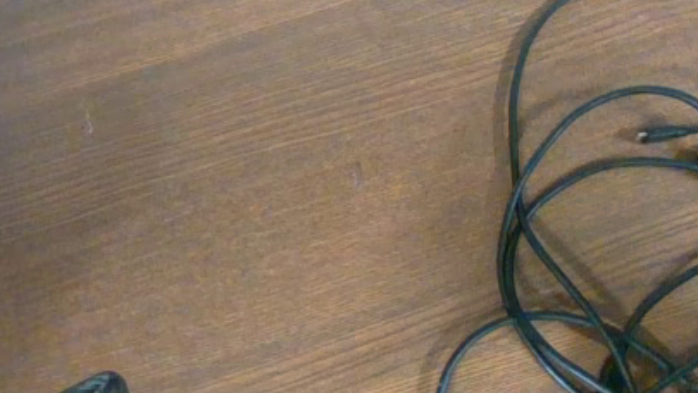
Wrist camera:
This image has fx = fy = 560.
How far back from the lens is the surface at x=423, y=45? 42.1 cm.
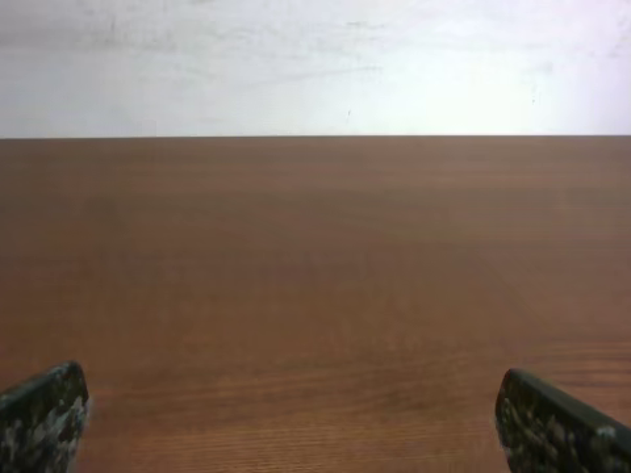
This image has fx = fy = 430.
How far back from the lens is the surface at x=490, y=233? 43.4 cm.
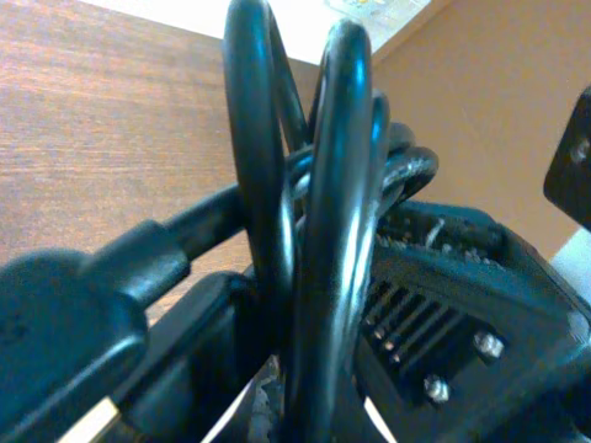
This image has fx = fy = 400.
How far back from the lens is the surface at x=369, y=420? 6.0 cm.
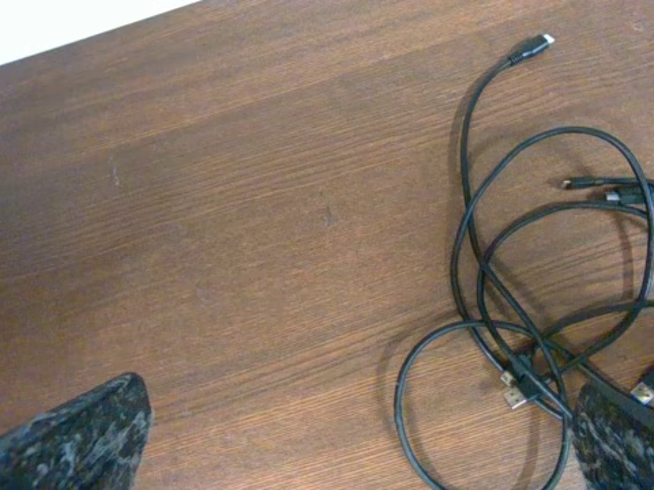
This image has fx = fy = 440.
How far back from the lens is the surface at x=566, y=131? 37.6 cm.
